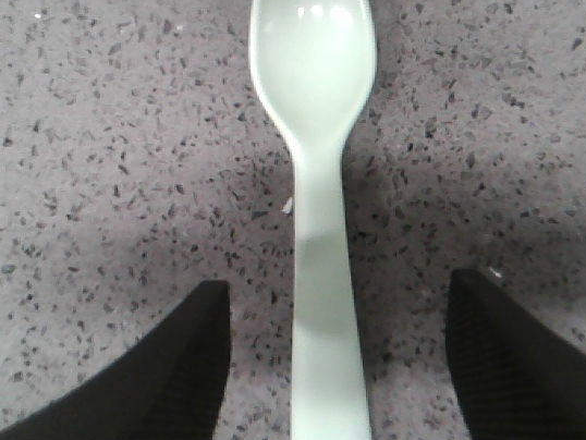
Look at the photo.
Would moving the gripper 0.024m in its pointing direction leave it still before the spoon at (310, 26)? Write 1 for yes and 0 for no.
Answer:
1
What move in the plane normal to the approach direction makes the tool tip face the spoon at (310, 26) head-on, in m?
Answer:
0.006m to the left / 0.056m up
